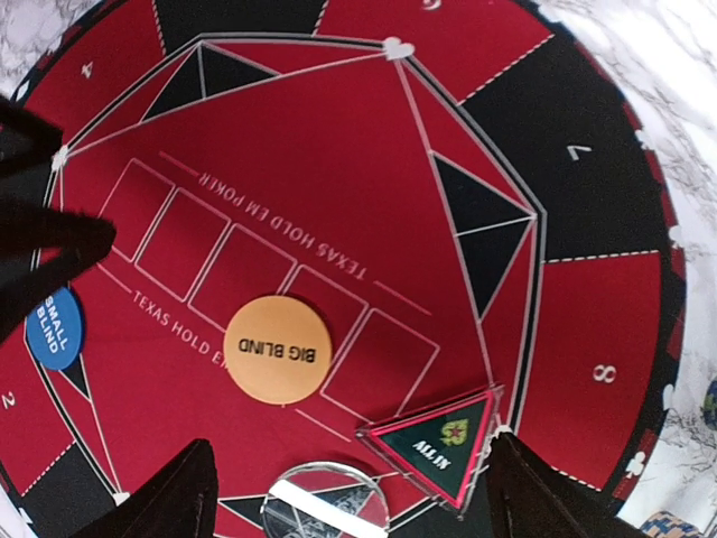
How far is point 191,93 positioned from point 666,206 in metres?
0.276

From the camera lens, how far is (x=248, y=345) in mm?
166

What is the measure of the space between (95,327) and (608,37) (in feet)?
1.172

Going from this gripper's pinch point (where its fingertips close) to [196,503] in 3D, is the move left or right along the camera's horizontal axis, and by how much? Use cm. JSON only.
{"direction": "left", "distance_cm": 3.9}

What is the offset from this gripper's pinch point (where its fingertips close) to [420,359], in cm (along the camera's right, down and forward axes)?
(3.1, -1.1, 7.3)

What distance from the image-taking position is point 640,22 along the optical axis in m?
0.186

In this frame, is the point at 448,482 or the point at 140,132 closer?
the point at 448,482

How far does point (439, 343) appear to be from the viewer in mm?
167

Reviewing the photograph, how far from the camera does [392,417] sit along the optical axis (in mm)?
165

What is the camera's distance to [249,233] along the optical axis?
6.90 inches

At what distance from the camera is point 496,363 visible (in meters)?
0.165

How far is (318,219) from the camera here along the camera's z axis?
0.175m

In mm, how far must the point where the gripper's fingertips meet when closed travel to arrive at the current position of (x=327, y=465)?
80

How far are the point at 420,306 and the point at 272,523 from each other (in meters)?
0.127

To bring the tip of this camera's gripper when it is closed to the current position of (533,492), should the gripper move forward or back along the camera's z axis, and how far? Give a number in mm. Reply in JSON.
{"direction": "back", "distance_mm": 28}

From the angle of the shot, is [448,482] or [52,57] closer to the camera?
[448,482]

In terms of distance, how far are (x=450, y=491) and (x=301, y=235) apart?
13.9 centimetres

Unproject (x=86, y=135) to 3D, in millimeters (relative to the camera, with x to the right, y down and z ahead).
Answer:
(-157, -78, 185)

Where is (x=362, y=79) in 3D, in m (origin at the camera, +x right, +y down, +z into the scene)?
(0.007, -0.095, 0.181)

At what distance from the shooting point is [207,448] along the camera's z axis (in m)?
0.089

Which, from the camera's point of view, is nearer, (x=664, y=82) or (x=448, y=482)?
(x=448, y=482)

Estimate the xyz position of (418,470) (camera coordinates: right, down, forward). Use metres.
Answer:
(0.032, 0.093, 0.158)

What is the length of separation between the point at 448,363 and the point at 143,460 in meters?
0.163

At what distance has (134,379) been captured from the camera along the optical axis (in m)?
0.170

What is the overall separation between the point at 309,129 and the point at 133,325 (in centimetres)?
13.1
